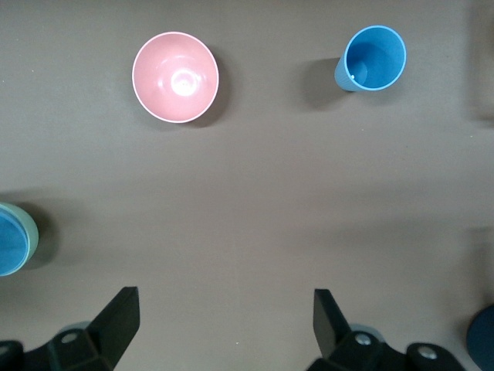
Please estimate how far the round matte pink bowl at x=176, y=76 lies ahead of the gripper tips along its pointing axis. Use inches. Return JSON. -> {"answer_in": 14.3}
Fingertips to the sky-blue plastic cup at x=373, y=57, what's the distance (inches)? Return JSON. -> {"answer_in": 17.6}
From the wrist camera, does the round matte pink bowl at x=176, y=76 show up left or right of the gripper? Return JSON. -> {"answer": "left"}
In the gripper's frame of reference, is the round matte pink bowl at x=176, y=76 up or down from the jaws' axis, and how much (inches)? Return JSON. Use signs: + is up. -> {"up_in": 8.0}
